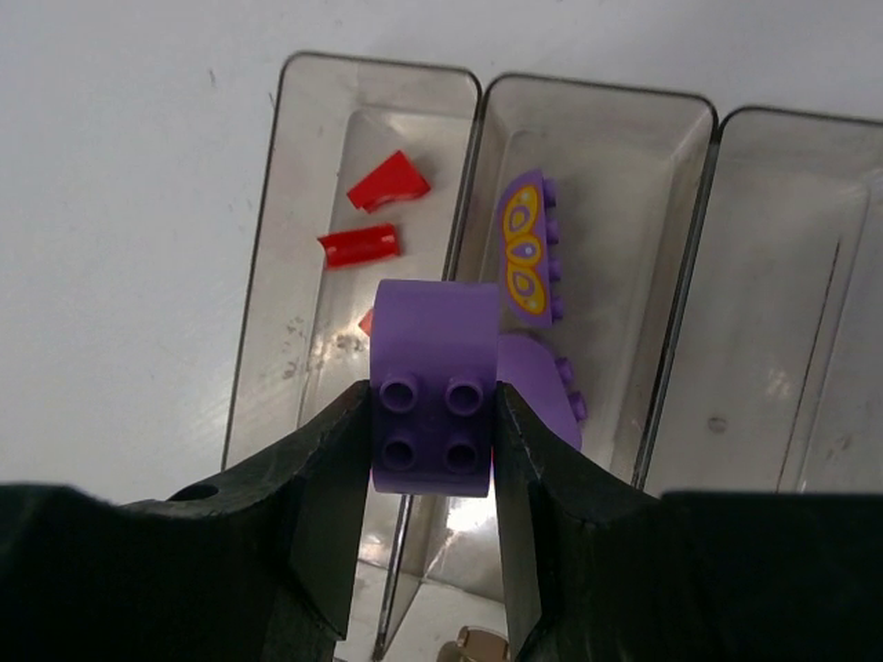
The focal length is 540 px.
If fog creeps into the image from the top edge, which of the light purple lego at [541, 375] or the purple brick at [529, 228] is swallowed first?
The purple brick
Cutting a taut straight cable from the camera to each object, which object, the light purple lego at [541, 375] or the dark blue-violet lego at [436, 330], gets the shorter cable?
The dark blue-violet lego
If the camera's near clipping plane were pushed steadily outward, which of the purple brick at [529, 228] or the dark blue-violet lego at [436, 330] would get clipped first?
The dark blue-violet lego
